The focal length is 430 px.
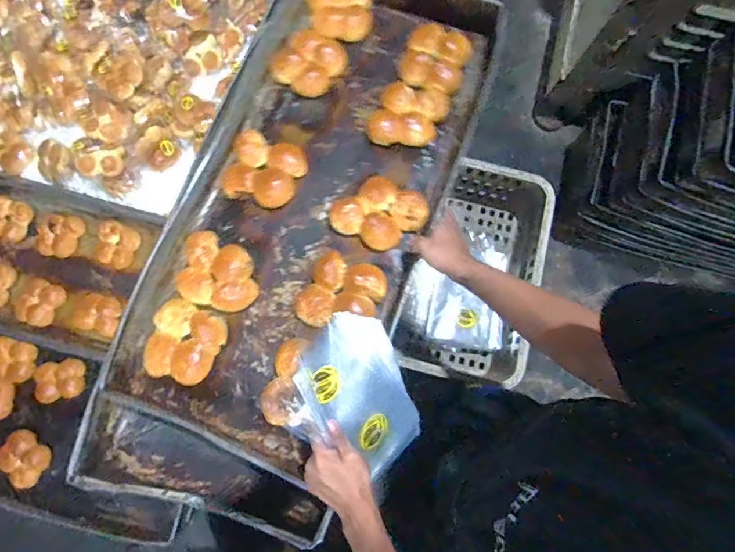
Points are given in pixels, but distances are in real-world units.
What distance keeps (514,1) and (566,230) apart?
0.970 meters

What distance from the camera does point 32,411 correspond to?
1.106 m

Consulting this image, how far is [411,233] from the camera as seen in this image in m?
0.678

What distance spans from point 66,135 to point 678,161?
1679 mm

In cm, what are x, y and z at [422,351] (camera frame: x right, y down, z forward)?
(11.6, 15.7, 90.2)

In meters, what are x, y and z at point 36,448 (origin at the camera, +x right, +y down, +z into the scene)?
(-0.830, 0.433, 1.081)

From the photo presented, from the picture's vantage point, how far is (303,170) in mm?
706

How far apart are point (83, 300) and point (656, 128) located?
1.593 meters

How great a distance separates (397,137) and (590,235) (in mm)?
1075

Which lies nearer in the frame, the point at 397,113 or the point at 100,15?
the point at 397,113

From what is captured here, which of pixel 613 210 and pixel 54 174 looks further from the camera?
pixel 613 210

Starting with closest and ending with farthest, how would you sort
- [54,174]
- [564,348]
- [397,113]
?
[564,348] < [397,113] < [54,174]

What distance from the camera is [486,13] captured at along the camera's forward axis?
71.4cm

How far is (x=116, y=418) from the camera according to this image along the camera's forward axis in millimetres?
656

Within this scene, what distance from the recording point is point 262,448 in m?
0.628

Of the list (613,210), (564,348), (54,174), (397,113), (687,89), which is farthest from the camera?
(613,210)

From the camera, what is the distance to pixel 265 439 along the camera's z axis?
0.638 meters

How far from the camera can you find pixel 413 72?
74.0 cm

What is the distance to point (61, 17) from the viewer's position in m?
1.255

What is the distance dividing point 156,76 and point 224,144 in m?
0.665

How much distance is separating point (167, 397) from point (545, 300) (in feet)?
1.837

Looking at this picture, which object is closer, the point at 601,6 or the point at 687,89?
the point at 687,89

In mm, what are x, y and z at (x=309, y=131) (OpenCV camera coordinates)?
(-100, -249, 741)
